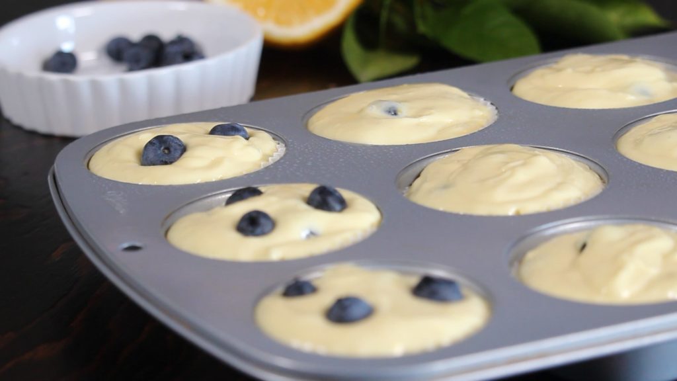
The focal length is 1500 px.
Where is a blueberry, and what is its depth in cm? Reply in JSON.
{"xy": [438, 290], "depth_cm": 43.9}
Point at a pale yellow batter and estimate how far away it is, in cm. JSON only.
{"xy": [375, 329], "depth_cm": 42.2}
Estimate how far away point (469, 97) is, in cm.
61.7
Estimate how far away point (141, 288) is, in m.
0.445
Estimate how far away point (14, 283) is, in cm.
54.7
